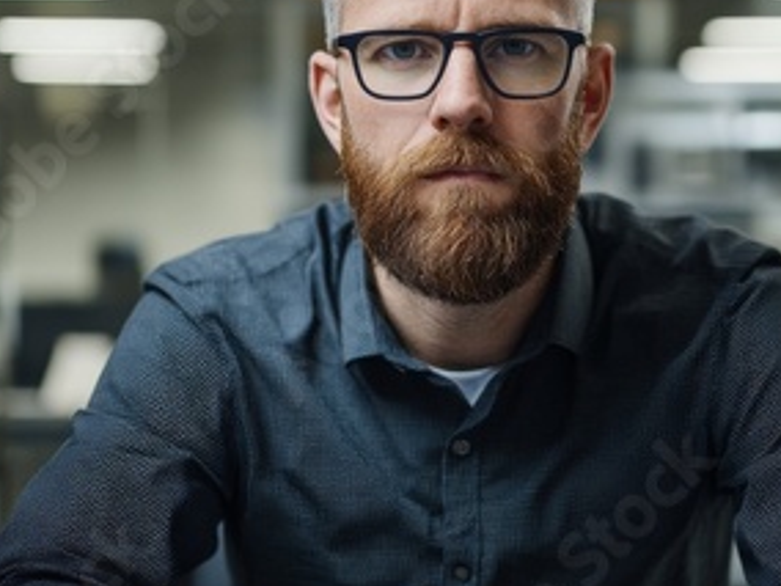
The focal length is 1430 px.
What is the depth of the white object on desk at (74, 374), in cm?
474.6
